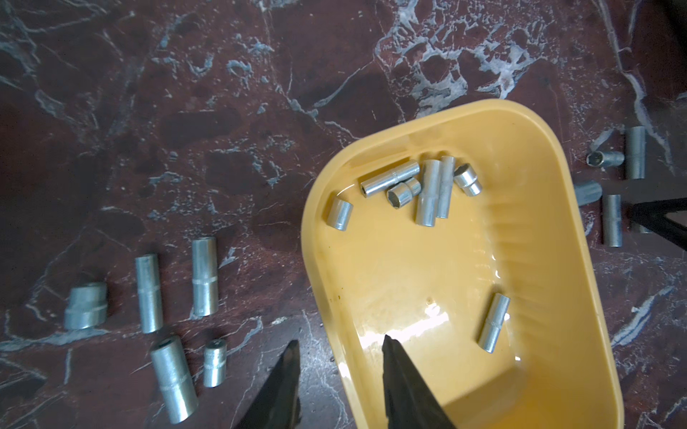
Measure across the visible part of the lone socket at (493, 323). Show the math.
True size ≈ 4.5 cm
Endpoints: (484, 349), (503, 295)
Size in the image = √((503 − 484)² + (349 − 295)²) = 57 px
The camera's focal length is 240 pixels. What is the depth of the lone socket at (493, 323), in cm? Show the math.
Depth = focal length × true size / size in the image = 240 × 4.5 / 57 = 18.9 cm
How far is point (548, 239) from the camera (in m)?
0.168
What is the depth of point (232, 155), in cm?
17.3
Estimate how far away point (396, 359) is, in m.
0.080
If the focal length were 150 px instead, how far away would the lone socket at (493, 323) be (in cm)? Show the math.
Depth = focal length × true size / size in the image = 150 × 4.5 / 57 = 11.8 cm
